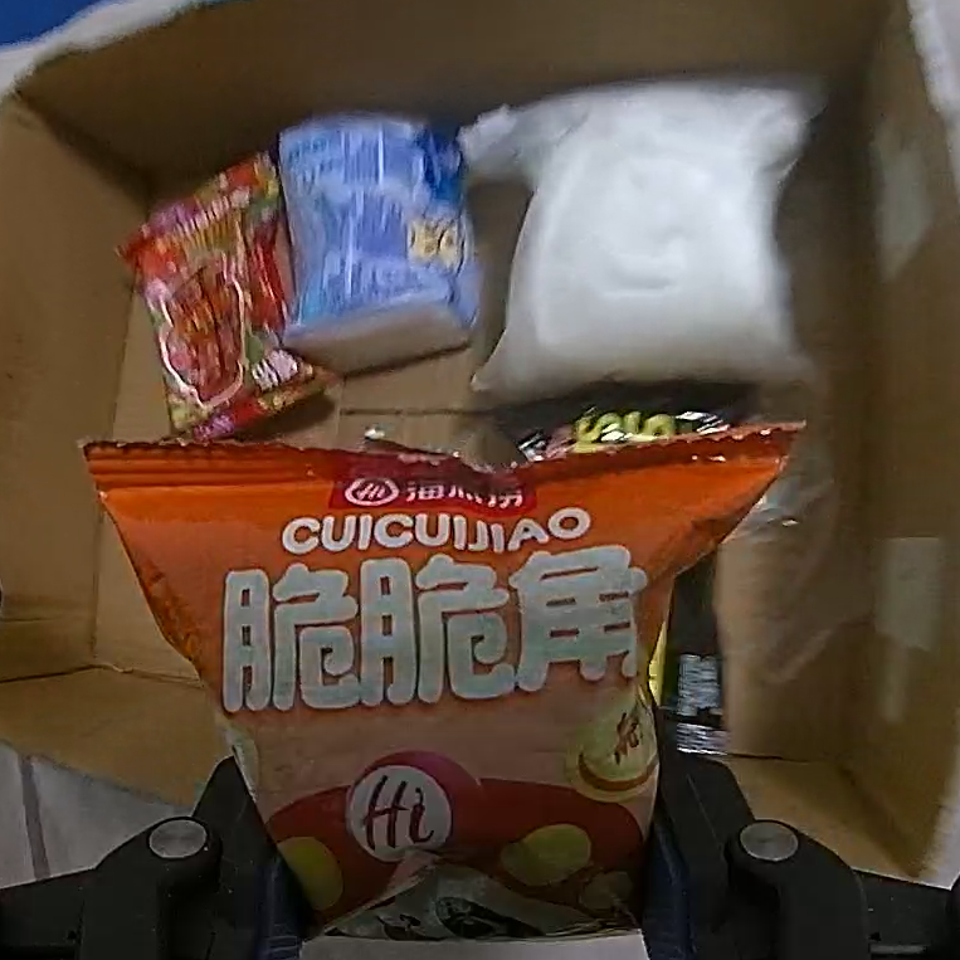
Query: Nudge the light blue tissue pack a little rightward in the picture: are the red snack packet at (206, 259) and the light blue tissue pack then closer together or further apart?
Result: Further apart
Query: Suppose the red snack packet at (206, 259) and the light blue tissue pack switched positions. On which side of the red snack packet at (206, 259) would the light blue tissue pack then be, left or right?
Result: Left
